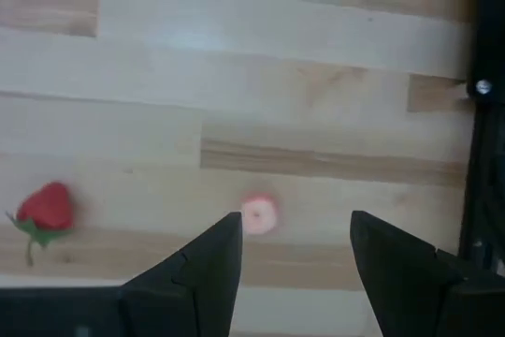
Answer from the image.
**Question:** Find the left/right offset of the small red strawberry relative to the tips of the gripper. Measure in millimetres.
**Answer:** Left by 158 millimetres.

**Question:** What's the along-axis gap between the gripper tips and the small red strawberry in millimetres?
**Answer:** Approximately 78 millimetres.

